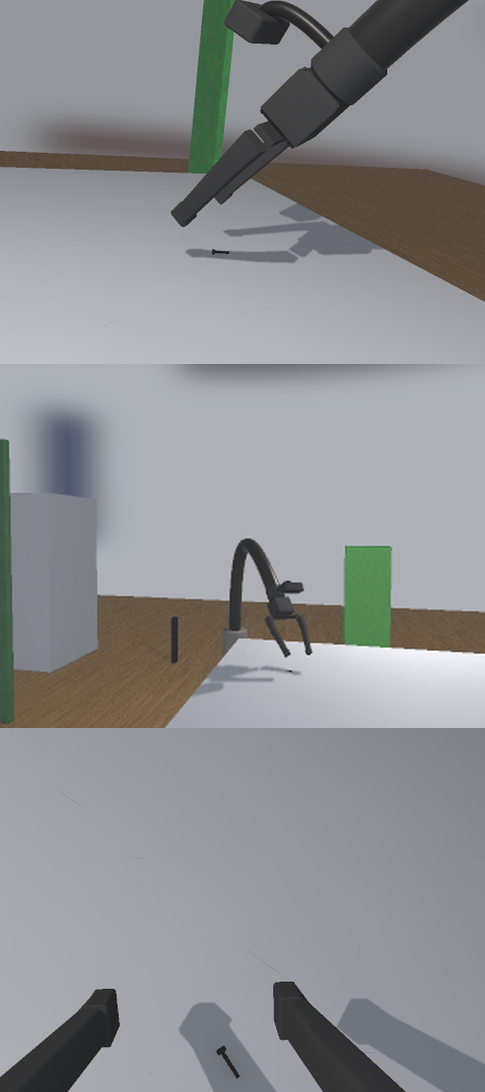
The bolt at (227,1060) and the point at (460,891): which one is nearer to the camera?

The bolt at (227,1060)

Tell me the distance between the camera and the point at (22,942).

8.3 inches

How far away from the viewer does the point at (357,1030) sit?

8.6 inches

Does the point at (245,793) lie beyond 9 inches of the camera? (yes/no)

Yes

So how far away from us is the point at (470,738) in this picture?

14.3 inches

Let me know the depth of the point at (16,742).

11.1 inches

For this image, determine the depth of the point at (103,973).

8.3 inches

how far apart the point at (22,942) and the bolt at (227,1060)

5.4 inches

